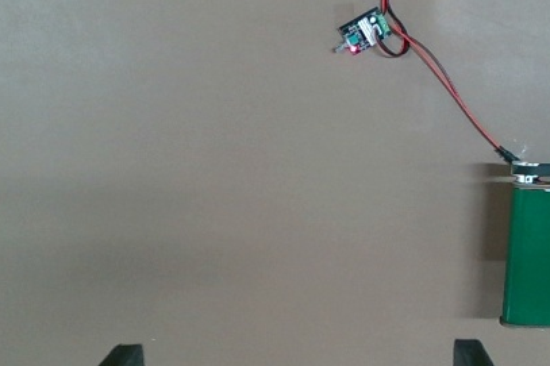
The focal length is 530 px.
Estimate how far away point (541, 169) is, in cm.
55.1
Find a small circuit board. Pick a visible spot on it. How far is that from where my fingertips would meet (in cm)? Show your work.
Where the fingertips would meet: at (302, 353), depth ≈ 16.4 cm
Small circuit board: at (360, 34), depth ≈ 58.1 cm
Ahead = object depth - fingertip depth = 58.1 - 16.4 = 41.7 cm
Right of the fingertips ≈ 3.8 cm
Down from the fingertips ≈ -19.7 cm
Distance = √(ahead² + right² + down²) = √(41.7² + 3.8² + (-19.7)²) = 46.3 cm
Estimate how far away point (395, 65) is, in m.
0.597
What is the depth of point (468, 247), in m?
0.624
